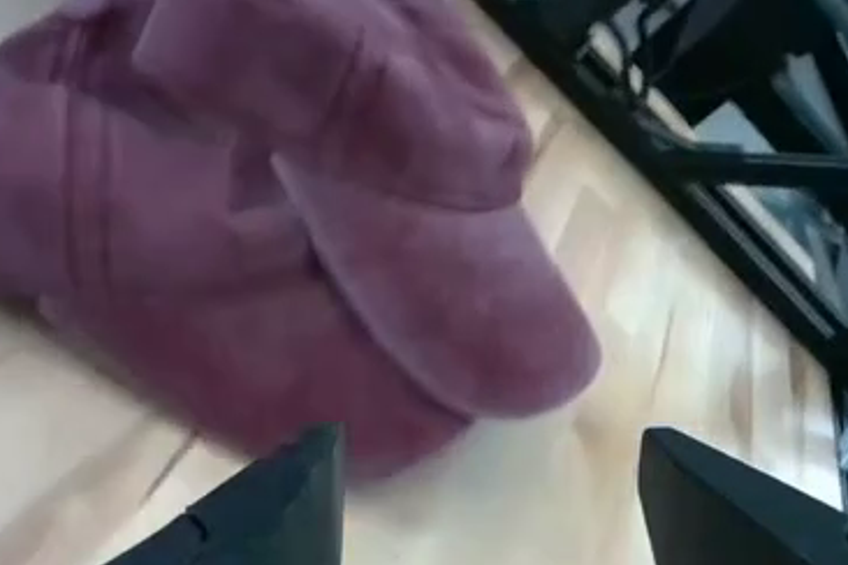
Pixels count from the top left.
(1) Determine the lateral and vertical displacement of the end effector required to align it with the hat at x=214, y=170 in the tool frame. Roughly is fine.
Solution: left 7 centimeters; up 2 centimeters
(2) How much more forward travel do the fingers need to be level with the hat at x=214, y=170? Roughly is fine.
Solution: 12 centimeters
